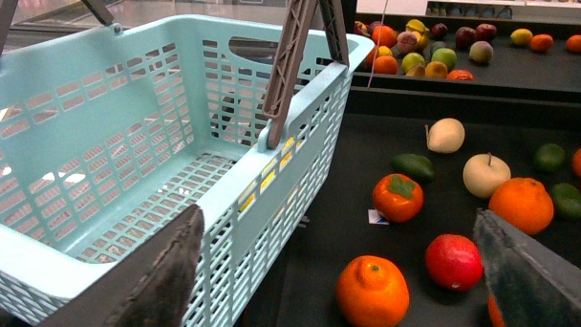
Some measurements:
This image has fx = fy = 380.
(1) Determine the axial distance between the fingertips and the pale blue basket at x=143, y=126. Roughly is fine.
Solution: Estimated 13 inches.
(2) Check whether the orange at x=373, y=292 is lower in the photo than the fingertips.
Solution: Yes.
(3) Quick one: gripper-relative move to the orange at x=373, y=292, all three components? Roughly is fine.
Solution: 3 inches to the right, 13 inches down and 9 inches forward, gripper frame.
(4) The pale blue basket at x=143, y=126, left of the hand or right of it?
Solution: For the pale blue basket at x=143, y=126, it's left.
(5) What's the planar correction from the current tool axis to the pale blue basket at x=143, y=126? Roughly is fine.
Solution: Aligning the claw with the pale blue basket at x=143, y=126 in the gripper's frame takes 8 inches to the left and 6 inches down.
